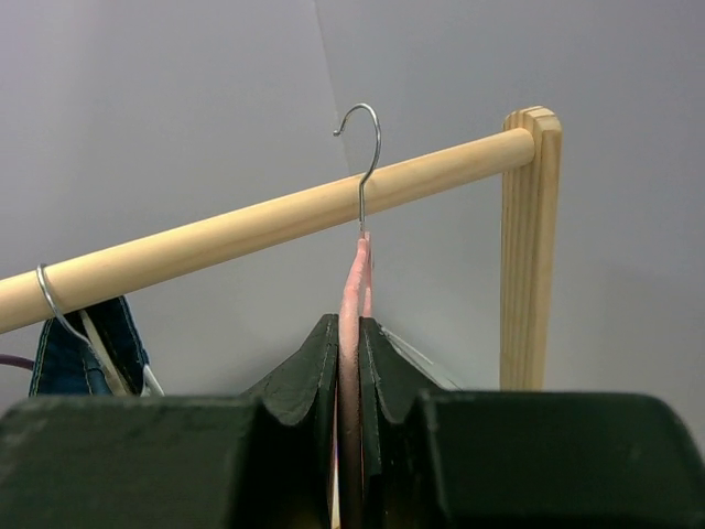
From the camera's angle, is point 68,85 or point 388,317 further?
point 388,317

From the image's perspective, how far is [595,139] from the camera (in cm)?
42.2

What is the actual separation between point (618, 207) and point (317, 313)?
71.4 centimetres

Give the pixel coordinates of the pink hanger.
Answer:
(358, 270)

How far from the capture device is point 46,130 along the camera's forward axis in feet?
2.09

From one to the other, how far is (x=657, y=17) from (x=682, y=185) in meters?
0.14

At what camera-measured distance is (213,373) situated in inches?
37.10

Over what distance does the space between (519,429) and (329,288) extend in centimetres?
98.8

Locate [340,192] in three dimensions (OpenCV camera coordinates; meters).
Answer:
(-0.006, -0.046, 0.285)

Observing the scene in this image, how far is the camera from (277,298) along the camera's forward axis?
953 mm

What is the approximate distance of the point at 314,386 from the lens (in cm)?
8.5

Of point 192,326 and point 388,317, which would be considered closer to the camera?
point 192,326

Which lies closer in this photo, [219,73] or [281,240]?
[281,240]

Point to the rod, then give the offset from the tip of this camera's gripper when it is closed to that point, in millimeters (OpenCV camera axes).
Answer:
[221,231], offset (-75, -38, 114)

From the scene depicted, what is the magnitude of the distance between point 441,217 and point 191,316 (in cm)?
52.7

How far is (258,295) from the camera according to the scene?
928 mm

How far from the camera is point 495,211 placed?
0.58 metres

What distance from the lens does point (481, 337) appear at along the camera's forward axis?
733mm

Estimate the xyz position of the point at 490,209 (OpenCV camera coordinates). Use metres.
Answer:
(0.191, -0.072, 0.589)
